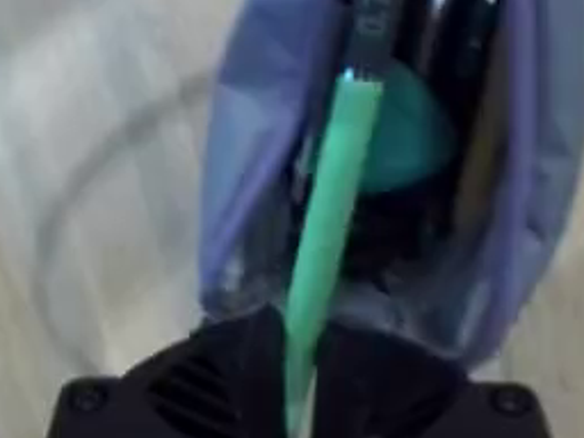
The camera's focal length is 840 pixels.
The photo places the green pen near (327,224) at a depth of 0.190 meters.
The distance separating the green pen near (327,224) and the bag near (553,133) is roughly 0.055 meters.
The nearer to the camera, of the spot at pixel (117,274) and the bag near (553,133), is the bag near (553,133).
From the spot at pixel (124,215) to the spot at pixel (117,274) it is 0.024 meters.
Looking through the camera, the spot at pixel (124,215) is about 0.309 meters away.
Of the two, the spot at pixel (192,229) and the spot at pixel (343,293), the farther is the spot at pixel (192,229).
The z-distance from the camera to the spot at pixel (101,33) is 0.294 meters.
